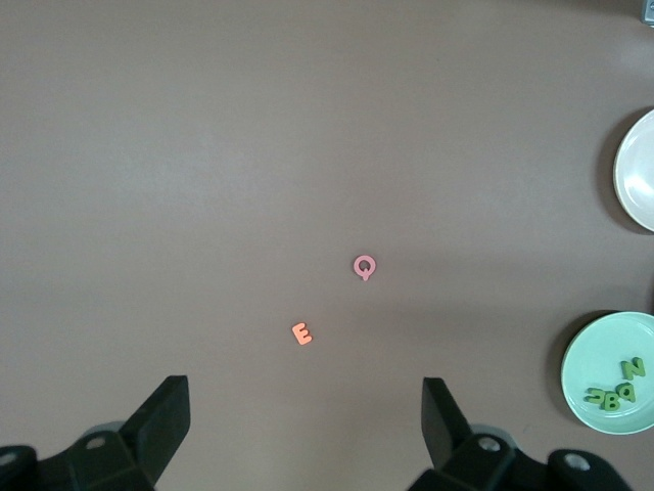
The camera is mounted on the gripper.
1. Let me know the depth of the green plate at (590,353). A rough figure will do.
63 centimeters
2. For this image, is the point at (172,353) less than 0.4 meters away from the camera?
no
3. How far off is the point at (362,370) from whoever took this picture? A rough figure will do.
63 centimeters
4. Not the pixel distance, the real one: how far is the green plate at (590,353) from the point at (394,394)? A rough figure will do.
32 centimeters
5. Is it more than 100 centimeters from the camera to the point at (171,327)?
no
